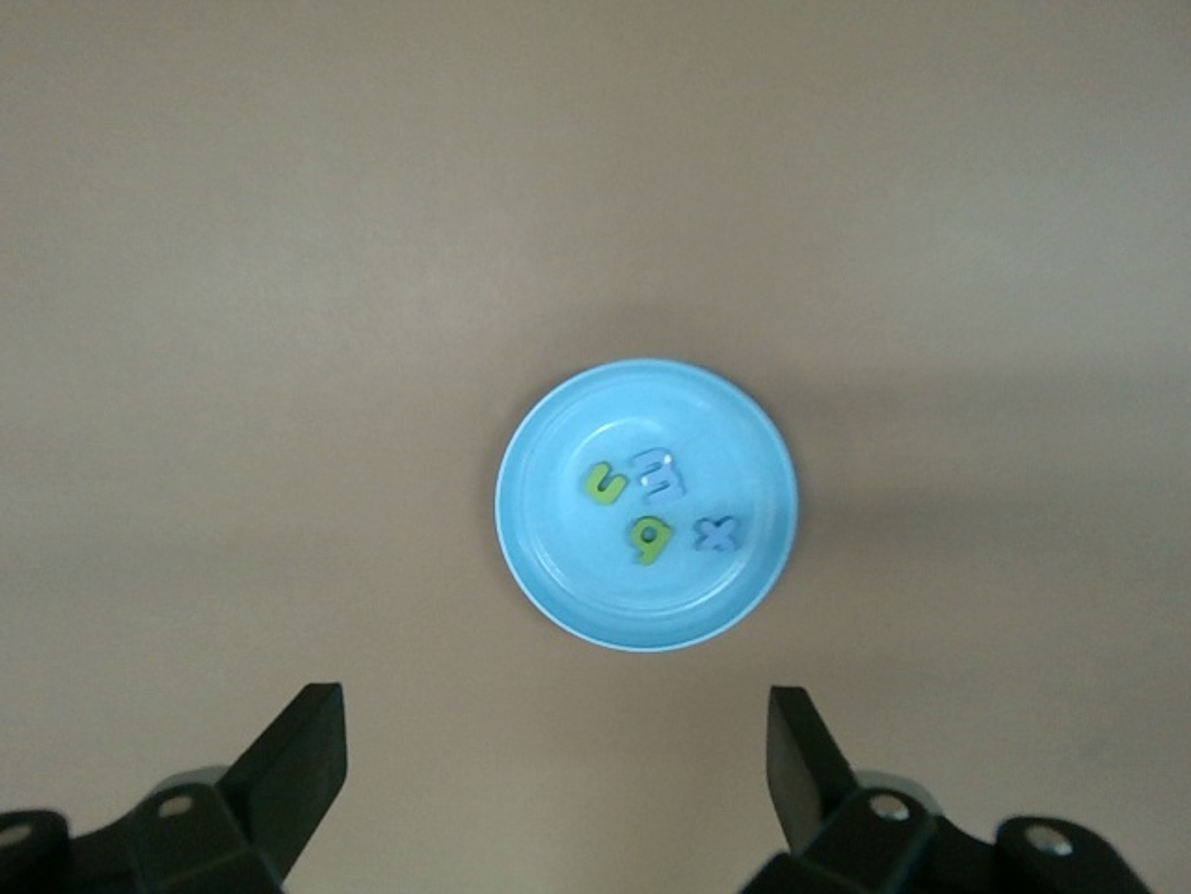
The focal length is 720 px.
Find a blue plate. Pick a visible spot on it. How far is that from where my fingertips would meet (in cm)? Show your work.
Where the fingertips would meet: at (556, 727), depth: about 16.4 cm
Blue plate: at (646, 488), depth: about 49.8 cm
Ahead = object depth - fingertip depth = 49.8 - 16.4 = 33.4 cm
Right of the fingertips: about 4.1 cm
Down from the fingertips: about -3.9 cm
Straight-line distance = sqrt(ahead^2 + right^2 + down^2) = sqrt(33.4^2 + 4.1^2 + (-3.9)^2) = 33.9 cm
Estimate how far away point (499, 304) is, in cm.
48.7
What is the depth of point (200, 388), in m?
0.502
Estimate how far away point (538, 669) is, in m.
0.529
